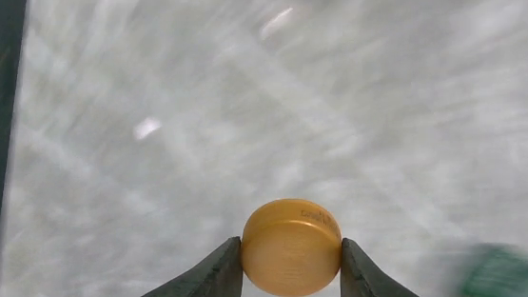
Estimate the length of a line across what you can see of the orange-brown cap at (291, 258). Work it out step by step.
True size ≈ 3.8 cm
Opposite edges: (291, 199), (291, 296)
Size in the image = 296 − 199 = 97 px
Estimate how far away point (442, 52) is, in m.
0.271
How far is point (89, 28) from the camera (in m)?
0.214
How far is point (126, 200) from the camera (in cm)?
25.4
